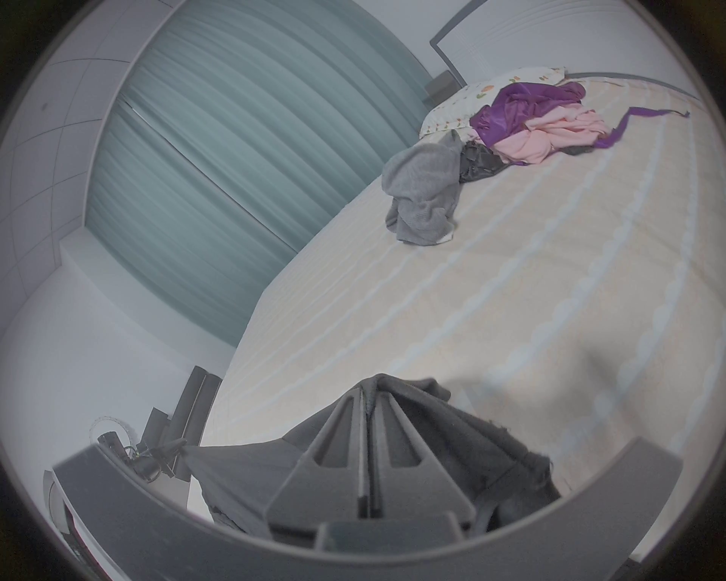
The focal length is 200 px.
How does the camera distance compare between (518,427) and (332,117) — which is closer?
(518,427)

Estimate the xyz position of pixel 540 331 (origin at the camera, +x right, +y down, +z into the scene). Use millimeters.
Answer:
(153, 35, 131)

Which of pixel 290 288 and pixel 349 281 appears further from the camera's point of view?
pixel 290 288

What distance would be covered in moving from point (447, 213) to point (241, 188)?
1551mm

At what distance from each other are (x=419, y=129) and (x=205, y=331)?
3.010 meters

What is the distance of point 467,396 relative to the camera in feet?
0.484

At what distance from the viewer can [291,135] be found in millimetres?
1086

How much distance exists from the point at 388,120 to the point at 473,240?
1422 mm

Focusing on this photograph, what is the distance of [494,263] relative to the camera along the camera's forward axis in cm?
20.4

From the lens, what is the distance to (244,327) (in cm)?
200.3

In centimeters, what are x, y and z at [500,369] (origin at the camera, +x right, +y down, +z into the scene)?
(11.9, 6.8, 14.1)

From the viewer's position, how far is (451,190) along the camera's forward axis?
0.327 m

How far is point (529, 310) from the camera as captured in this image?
5.82 inches

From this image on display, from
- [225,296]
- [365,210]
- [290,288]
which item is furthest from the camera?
[225,296]

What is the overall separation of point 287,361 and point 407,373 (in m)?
0.318

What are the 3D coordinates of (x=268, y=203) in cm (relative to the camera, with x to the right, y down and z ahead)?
(-72.1, -66.5, 133.8)

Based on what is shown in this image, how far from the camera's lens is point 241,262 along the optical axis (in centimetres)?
157.6

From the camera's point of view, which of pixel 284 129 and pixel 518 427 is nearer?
pixel 518 427

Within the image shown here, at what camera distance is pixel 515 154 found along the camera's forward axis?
24.8 cm

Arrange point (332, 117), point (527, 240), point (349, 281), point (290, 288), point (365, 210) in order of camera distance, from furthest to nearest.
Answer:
point (332, 117) → point (290, 288) → point (365, 210) → point (349, 281) → point (527, 240)

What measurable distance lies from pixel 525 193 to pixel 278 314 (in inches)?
30.91

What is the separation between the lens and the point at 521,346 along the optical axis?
138 mm

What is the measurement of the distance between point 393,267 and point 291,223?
1.356 meters
